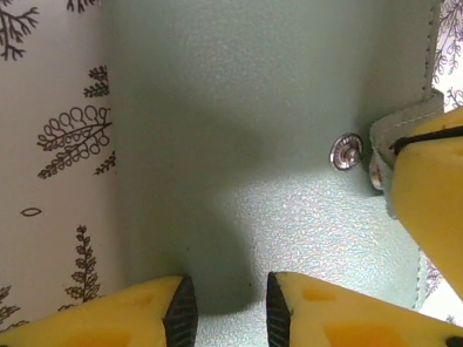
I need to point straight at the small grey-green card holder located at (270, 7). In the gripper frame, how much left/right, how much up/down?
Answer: 0.7 centimeters to the right, 5.5 centimeters up.
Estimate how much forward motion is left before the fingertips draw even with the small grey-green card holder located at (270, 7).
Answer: Approx. 1.2 centimeters.
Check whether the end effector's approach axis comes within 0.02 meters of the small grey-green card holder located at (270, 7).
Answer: No.
